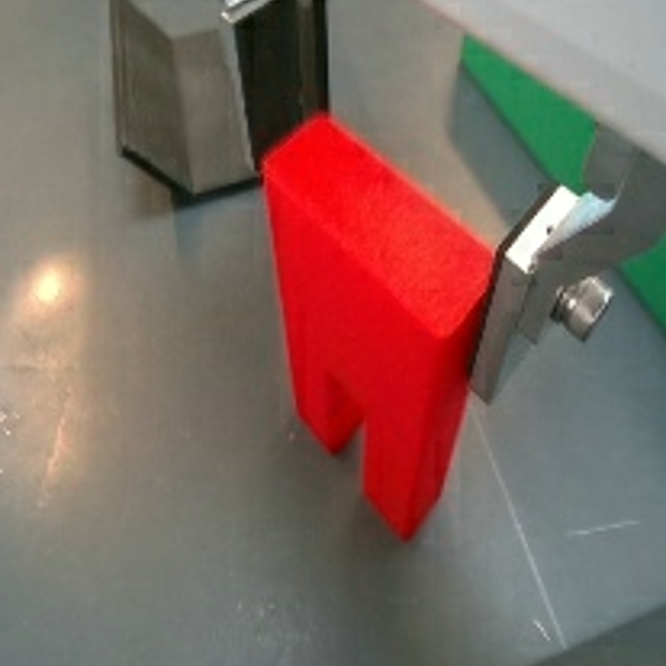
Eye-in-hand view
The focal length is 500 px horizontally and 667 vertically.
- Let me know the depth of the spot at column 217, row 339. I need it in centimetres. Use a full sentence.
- The camera is separated from the spot at column 217, row 339 by 23.4 centimetres.
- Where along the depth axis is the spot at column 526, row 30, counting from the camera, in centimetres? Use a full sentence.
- In this image, the depth of the spot at column 526, row 30 is roughly 7.1 centimetres.
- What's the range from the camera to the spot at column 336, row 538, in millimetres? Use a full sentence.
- The estimated depth of the spot at column 336, row 538 from the camera is 191 millimetres.
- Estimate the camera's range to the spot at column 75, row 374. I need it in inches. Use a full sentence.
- Along the camera's viewing axis, the spot at column 75, row 374 is 9.0 inches out.
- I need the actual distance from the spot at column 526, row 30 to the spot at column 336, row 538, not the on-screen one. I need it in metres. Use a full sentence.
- As the crow flies, the spot at column 526, row 30 to the spot at column 336, row 538 is 0.153 metres.
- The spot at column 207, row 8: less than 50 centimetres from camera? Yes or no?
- yes
